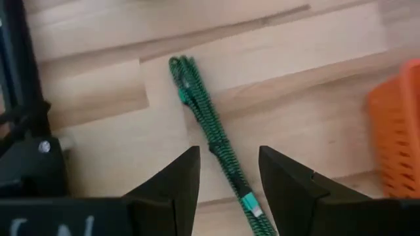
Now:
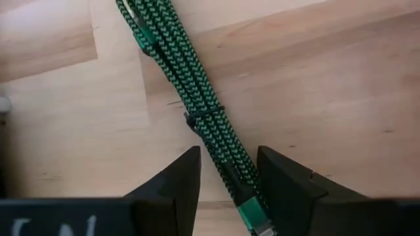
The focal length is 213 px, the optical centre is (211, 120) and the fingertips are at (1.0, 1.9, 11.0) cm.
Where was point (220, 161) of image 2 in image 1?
[229, 172]
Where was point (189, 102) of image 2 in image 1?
[210, 133]
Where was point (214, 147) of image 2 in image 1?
[226, 163]
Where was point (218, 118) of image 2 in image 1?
[228, 146]
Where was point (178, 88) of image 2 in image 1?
[203, 124]
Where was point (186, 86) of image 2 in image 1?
[209, 123]
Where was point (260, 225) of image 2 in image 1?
[255, 207]
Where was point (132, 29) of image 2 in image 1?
[179, 87]
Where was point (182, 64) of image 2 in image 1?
[206, 108]
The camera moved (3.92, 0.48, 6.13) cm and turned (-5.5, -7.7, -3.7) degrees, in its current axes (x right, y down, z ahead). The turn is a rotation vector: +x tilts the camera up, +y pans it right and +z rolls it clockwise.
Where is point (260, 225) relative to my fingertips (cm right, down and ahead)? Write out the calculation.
Match in image 1: (255, 207)
Lens distortion: small
With the camera's turn undone = (255, 207) rotated by (5.5, 7.7, 3.7) degrees = (279, 190)
Shift in y = 190 - 225 = -35 px
Pixels from centre = 190 - 120 = 70 px
Depth = (focal length * move down - pixels from centre * move ahead) / shift = (213 * 0.48 - 70 * 6.13) / (-35) = (102.24 - 429.1) / (-35) = -326.86 / (-35) = 9.3 cm
Right of the camera = (x - centre x) * depth / focal length = (260 - 211) * 9.3 / 213 = 2.1 cm
Down from the camera = (y - centre y) * depth / focal length = (225 - 120) * 9.3 / 213 = 4.6 cm
From the fingertips = (right, down, depth) - fingertips = (2.1, 4.6, 9.3) - (1.0, 1.9, 11.0) = (1.1, 2.7, -1.7) cm
Is that point where the fingertips would close? no
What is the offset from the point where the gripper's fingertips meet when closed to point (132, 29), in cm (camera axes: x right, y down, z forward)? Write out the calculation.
Match in image 1: (179, 87)
Lens distortion: small
With the camera's turn undone = (179, 87) rotated by (5.5, 7.7, 3.7) degrees = (210, 65)
Shift in x = 210 - 132 = 78 px
Pixels from centre = 210 - 211 = -1 px
Depth = (focal length * move right - pixels from centre * move ahead) / shift = (213 * 3.92 - (-1) * 6.13) / 78 = (834.96 - (-6.13)) / 78 = 841.09 / 78 = 10.8 cm
Right of the camera = (x - centre x) * depth / focal length = (132 - 211) * 10.8 / 213 = -4.0 cm
Down from the camera = (y - centre y) * depth / focal length = (29 - 120) * 10.8 / 213 = -4.6 cm
From the fingertips = (right, down, depth) - fingertips = (-4.0, -4.6, 10.8) - (1.0, 1.9, 11.0) = (-5.0, -6.5, -0.2) cm
Is that point where the fingertips would close? no
